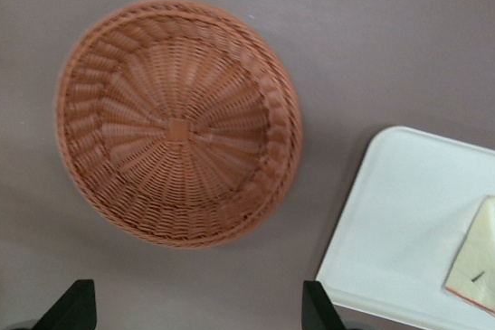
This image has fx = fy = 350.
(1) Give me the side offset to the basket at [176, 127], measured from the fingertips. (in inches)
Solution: left 2.0 in
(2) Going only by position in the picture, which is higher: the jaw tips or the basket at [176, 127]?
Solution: the basket at [176, 127]
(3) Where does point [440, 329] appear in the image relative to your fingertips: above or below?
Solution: below
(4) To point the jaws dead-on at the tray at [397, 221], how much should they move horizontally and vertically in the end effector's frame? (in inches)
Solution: right 9.3 in, down 2.4 in
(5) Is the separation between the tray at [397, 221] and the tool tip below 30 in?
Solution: yep
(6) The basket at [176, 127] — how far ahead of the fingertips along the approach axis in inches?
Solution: about 11.5 in
